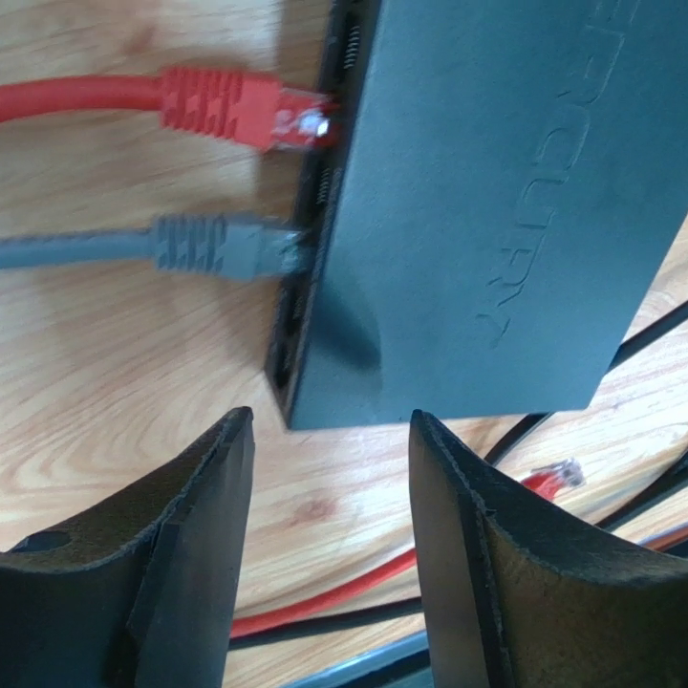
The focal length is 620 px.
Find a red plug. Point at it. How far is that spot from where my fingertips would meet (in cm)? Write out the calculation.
Where the fingertips would meet: at (330, 429), depth ≈ 14.9 cm
Red plug: at (237, 106), depth ≈ 11.7 cm
Forward = object depth - fingertip depth = 11.7 - 14.9 = -3.2 cm
Right of the fingertips ≈ -1.7 cm
Down from the fingertips ≈ -6.5 cm
Straight-line distance = √(forward² + right² + down²) = √((-3.2)² + (-1.7)² + (-6.5)²) = 7.4 cm
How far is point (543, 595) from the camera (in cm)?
5.4
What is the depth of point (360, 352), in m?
0.151
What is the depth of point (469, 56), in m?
0.118
